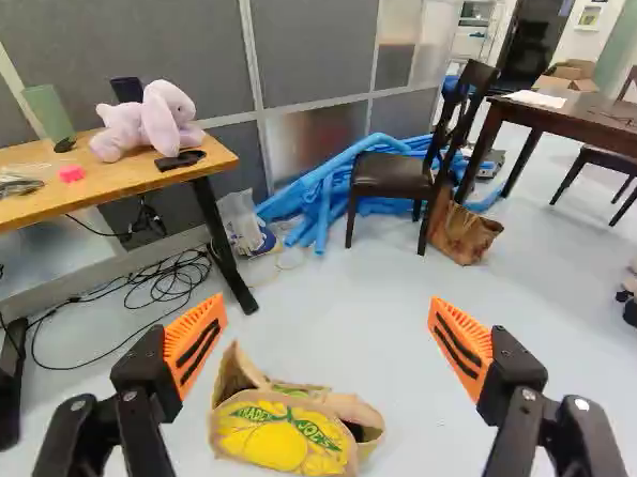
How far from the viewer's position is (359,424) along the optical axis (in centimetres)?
62.4

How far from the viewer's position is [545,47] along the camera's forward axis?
5110 mm

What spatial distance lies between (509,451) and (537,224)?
7.224ft

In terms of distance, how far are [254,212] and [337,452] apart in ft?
3.465

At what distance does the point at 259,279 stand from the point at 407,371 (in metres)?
0.819

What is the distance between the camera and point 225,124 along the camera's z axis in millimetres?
1335

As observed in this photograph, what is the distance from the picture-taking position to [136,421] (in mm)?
94

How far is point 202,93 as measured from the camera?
1.245m

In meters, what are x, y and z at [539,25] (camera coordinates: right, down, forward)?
(4.504, -4.375, 5.047)

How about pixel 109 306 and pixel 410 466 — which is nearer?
pixel 410 466

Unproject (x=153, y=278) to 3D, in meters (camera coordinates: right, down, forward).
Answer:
(-0.874, 0.214, 1.375)

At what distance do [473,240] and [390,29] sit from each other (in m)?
1.452

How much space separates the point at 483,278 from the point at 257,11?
170.7cm

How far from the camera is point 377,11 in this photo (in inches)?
61.13

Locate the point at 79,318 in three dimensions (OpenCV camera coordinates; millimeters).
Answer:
(-1103, 369, 1185)

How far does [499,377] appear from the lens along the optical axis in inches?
4.19

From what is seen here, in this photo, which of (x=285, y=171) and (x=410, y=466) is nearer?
(x=410, y=466)

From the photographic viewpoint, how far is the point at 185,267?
1.436 m

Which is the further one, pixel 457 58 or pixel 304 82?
pixel 457 58

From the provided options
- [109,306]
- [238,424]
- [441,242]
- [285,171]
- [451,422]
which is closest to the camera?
[238,424]

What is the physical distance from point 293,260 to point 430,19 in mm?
1975

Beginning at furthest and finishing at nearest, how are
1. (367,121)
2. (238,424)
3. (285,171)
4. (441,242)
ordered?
(367,121), (285,171), (441,242), (238,424)

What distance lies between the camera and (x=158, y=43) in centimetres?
107.4
